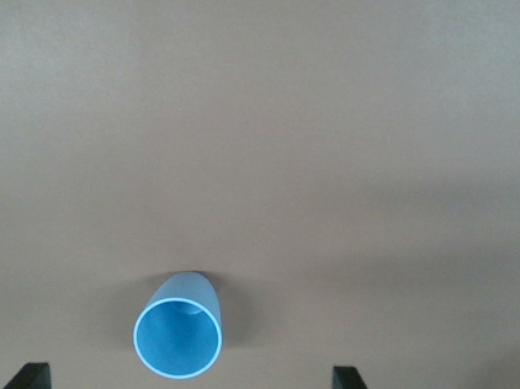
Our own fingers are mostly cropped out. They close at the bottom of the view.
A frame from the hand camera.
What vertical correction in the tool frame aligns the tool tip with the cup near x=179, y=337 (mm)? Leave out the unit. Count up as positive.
-113
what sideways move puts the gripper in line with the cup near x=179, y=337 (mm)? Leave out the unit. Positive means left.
35
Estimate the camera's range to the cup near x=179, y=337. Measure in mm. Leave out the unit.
484
